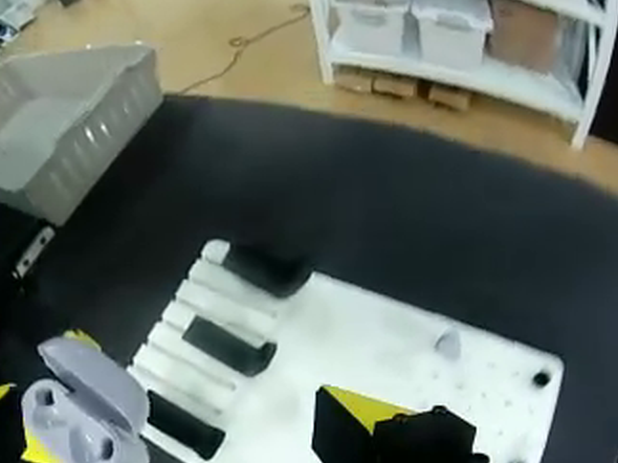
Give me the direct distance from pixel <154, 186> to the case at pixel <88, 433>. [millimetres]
I'd say 299 mm.
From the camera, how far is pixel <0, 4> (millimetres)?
Close to 2797 mm.
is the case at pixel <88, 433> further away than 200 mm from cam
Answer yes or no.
No.
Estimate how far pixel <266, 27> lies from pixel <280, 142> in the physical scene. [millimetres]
About 2039 mm apart.
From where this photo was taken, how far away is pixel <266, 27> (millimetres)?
I'd say 2118 mm.
